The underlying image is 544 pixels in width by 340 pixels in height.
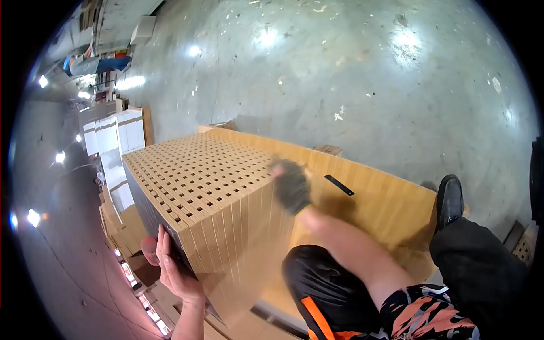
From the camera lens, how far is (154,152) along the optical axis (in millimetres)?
469

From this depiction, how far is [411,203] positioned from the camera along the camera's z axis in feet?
1.274

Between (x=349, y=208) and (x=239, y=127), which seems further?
(x=239, y=127)

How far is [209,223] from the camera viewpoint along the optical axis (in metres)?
0.258

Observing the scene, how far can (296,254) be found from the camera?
37.7 centimetres

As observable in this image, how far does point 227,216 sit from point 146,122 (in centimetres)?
192.5

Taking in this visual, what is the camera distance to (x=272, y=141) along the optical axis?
55.2 cm

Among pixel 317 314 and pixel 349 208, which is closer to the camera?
pixel 317 314

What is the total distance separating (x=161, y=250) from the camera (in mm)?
234

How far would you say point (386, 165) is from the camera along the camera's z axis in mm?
515

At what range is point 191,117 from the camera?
39.24 inches

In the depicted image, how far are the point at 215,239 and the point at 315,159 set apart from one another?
354 millimetres

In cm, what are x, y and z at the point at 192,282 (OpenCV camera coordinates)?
(-14.8, 17.5, 23.5)

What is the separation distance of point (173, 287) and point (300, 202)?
320mm

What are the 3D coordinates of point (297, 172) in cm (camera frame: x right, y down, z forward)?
(4.3, -2.0, 39.9)

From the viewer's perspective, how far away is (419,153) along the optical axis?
43.2 centimetres

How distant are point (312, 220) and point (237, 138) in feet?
1.458

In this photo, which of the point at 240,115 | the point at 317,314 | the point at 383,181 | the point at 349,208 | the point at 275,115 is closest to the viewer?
the point at 317,314

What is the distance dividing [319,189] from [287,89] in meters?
0.397

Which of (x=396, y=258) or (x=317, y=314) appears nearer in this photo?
(x=317, y=314)

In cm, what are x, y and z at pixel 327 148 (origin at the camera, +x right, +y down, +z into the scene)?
(15.9, -10.5, 54.5)

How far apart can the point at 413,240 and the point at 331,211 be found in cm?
29.9

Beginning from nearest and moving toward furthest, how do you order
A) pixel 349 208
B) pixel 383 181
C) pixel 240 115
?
pixel 383 181 < pixel 349 208 < pixel 240 115
